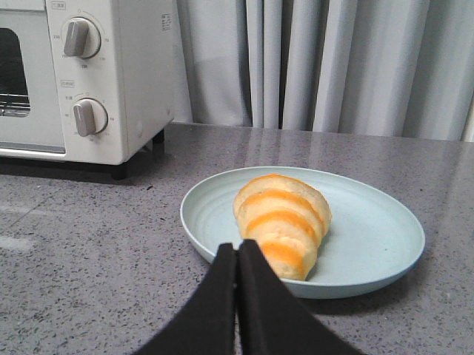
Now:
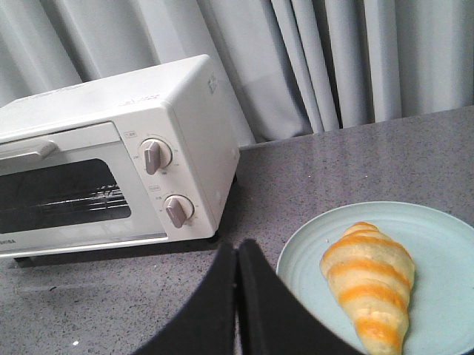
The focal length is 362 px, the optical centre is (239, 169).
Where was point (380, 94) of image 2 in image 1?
[323, 104]
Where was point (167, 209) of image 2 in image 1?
[75, 108]
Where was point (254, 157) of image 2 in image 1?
[188, 130]
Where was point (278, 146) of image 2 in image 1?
[215, 128]
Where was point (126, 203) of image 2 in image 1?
[27, 102]
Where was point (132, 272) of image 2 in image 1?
[7, 186]
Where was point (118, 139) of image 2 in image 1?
[42, 8]
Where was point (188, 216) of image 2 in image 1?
[98, 129]
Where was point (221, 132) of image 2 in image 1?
[162, 75]
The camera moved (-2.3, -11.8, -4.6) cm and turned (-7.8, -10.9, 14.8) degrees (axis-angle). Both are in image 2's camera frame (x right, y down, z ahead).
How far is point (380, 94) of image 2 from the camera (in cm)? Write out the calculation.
Match in image 1: (323, 104)
Lens distortion: small
Corrected for the turn = (323, 104) rotated by (7.8, 10.9, -14.8) degrees = (375, 15)
Parallax in y = 15 - 94 = -79 px
Pixels from centre = 15 - 169 = -154 px
Depth = (focal length * move down - pixels from centre * move ahead) / parallax = (362 * (-11.8) - (-154) * (-4.6)) / (-79) = (-4271.6 - 708.4) / (-79) = -4980 / (-79) = 63.0 cm
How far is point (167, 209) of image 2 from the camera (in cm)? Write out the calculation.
Match in image 1: (75, 108)
Lens distortion: small
Corrected for the turn = (75, 108) rotated by (7.8, 10.9, -14.8) degrees = (133, 96)
Parallax in y = 96 - 209 = -113 px
Pixels from centre = 96 - 169 = -73 px
Depth = (focal length * move down - pixels from centre * move ahead) / parallax = (362 * (-11.8) - (-73) * (-4.6)) / (-113) = (-4271.6 - 335.8) / (-113) = -4607.4 / (-113) = 40.8 cm
